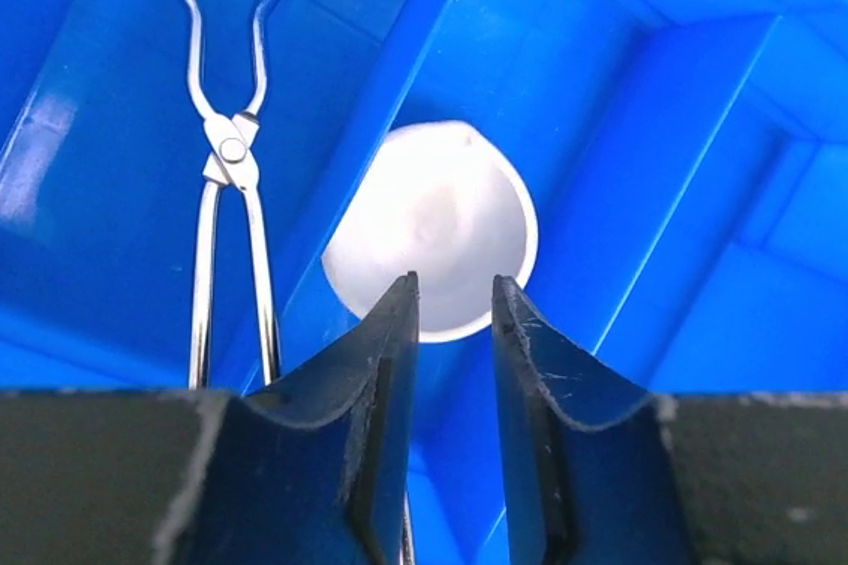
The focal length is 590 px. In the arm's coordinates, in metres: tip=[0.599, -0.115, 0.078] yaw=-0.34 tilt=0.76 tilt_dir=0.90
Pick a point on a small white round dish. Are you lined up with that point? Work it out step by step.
Small white round dish: pixel (442, 218)
Spot straight below the gripper: (415, 253)
Error right in the image ≈ 0.009 m
Error up in the image ≈ 0.012 m
Image right, in the arm's axes = (cos(yaw), sin(yaw)) = (cos(-0.34), sin(-0.34)) = (0.943, -0.333)
Image up, in the arm's axes = (-sin(yaw), cos(yaw)) = (0.333, 0.943)
Move = error right × image right + error up × image up = 0.009 × (0.943, -0.333) + 0.012 × (0.333, 0.943) = (0.012, 0.008) m
New position = tip + move = (0.599, -0.115) + (0.012, 0.008) = (0.611, -0.107) m
Distance to move = √(0.012² + 0.008²) = 0.014 m
Lined up (within 0.02 m)? 0.014 < 0.02, so yes
